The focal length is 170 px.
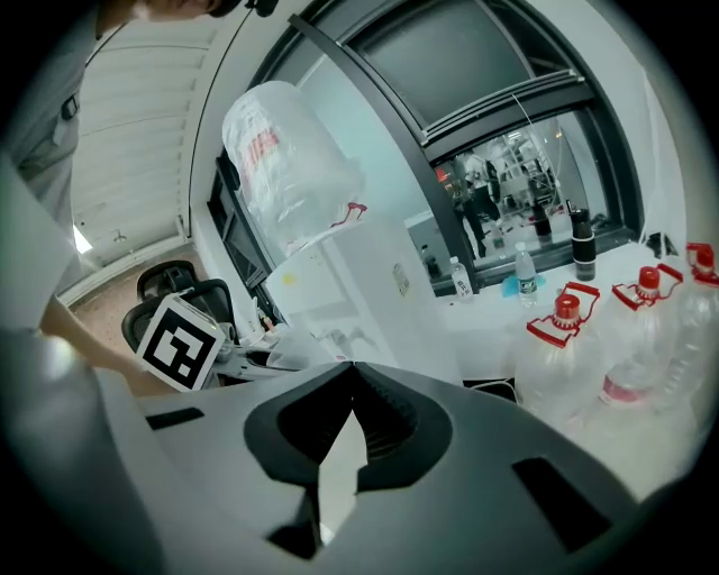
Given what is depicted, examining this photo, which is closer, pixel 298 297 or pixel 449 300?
pixel 298 297

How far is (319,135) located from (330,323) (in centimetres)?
40.2

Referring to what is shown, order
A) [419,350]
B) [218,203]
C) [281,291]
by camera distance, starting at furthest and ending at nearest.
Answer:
[218,203] → [281,291] → [419,350]

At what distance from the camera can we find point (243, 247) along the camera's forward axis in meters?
1.996

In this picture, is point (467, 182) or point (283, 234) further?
point (467, 182)

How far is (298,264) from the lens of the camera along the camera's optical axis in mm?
286

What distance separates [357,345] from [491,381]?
0.657 metres

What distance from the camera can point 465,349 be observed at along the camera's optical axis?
1.832 ft

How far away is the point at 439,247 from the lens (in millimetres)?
1004

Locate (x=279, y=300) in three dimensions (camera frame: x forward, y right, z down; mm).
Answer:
(392, -192, 43)

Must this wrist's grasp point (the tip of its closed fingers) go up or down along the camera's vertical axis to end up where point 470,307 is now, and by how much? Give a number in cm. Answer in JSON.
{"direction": "down", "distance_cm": 5.0}

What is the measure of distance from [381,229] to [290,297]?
0.236m

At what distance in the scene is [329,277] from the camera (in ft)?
0.839

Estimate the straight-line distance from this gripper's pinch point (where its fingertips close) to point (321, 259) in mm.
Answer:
173

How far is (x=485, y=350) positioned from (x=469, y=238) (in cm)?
57.2

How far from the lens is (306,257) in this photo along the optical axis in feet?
0.877

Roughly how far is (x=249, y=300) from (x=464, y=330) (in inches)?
102.84

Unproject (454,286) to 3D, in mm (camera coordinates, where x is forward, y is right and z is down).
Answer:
(769, 479, 21)

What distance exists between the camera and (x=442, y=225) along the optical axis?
651 millimetres

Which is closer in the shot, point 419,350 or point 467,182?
point 419,350

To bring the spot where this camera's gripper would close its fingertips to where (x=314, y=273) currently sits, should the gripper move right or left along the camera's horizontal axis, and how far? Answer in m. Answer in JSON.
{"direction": "left", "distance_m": 0.064}

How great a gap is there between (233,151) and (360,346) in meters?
0.548

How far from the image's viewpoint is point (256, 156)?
27.9cm

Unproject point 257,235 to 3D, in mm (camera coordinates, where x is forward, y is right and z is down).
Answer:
(1620, -1062, -508)

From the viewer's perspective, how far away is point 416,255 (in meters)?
0.411

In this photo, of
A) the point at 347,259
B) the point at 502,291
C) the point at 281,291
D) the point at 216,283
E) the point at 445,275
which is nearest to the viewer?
the point at 347,259

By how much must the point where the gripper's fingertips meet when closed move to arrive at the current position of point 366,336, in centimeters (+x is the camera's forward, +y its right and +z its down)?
(16.8, 2.3, 3.7)
